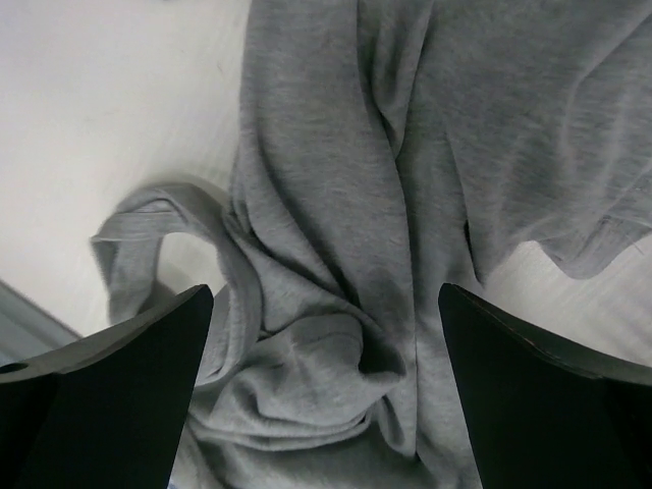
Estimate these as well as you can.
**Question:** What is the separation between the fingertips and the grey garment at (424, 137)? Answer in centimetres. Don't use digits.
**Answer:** Seven centimetres.

